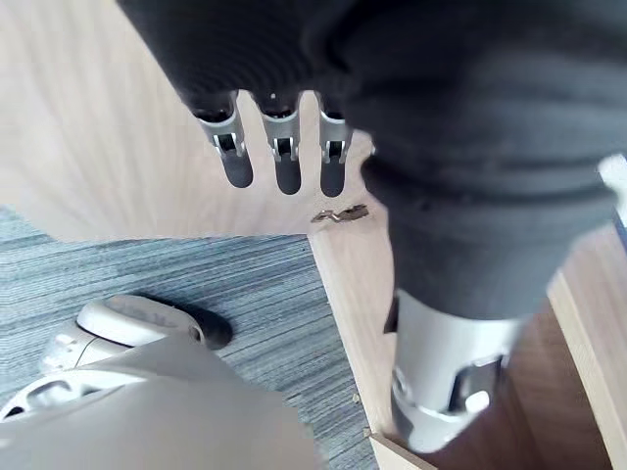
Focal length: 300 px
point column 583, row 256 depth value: 253 mm.
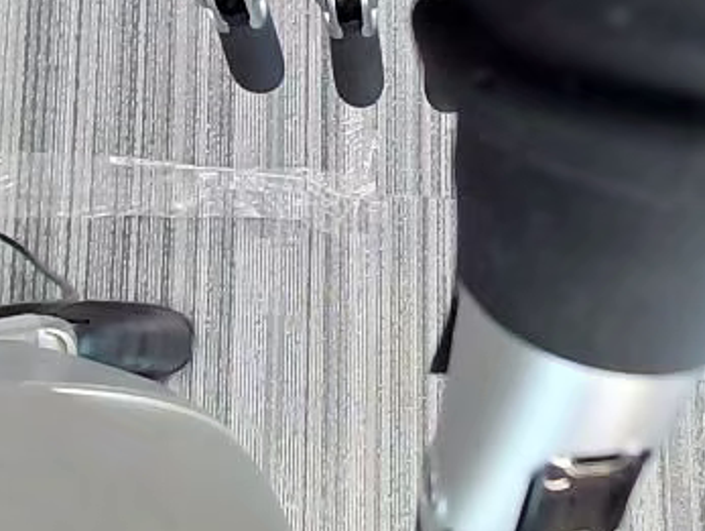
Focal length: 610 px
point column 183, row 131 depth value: 578 mm.
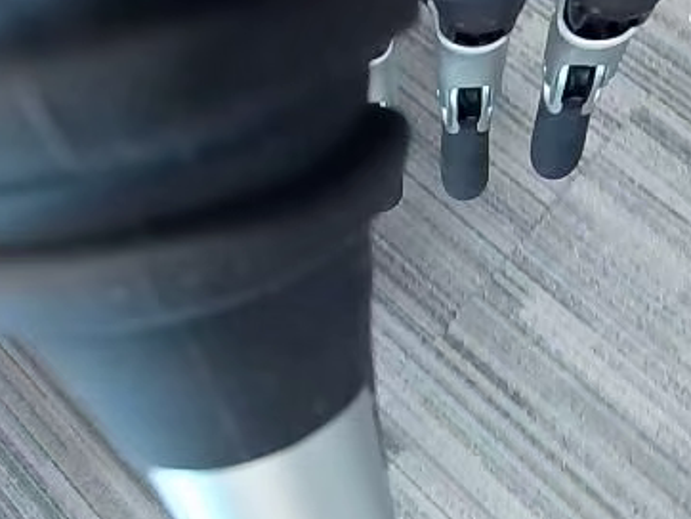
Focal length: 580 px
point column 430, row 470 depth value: 594 mm.
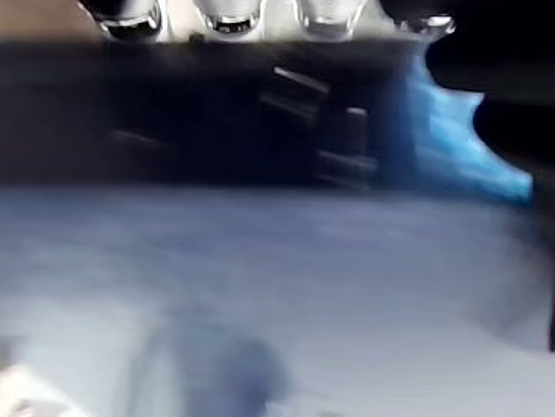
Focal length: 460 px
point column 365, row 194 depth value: 78 mm.
